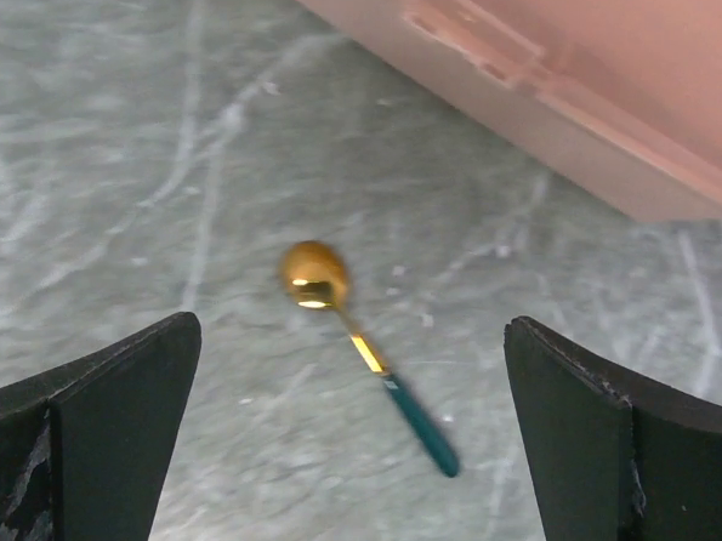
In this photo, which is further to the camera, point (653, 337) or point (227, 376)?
point (653, 337)

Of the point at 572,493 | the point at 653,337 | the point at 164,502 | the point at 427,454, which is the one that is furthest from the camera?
the point at 653,337

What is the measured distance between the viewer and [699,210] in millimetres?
323

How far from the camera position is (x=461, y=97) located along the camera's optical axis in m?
0.345

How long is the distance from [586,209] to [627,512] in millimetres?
347

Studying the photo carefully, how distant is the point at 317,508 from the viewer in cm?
33.6

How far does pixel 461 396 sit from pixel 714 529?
1.003 ft

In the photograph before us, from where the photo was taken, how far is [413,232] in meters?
0.361

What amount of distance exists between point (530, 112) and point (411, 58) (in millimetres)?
83

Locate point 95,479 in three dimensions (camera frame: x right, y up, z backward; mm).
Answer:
(-48, -38, -96)

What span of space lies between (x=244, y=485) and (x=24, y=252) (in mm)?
192

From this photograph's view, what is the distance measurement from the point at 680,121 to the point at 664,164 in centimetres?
2.4

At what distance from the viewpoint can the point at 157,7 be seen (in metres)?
0.337

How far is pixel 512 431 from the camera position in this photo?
0.366 m

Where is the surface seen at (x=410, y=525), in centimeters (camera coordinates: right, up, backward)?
(3.3, -16.8, -34.7)

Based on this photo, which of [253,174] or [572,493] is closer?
[572,493]

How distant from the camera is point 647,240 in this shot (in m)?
0.399

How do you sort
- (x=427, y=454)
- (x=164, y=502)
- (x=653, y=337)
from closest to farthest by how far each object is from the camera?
1. (x=164, y=502)
2. (x=427, y=454)
3. (x=653, y=337)

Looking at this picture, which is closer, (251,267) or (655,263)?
(251,267)

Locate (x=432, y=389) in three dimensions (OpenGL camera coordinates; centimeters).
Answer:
(4.9, -8.1, -35.6)

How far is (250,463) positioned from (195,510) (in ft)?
0.134

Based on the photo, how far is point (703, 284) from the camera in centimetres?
40.7

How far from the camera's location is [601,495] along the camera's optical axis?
8.7 cm
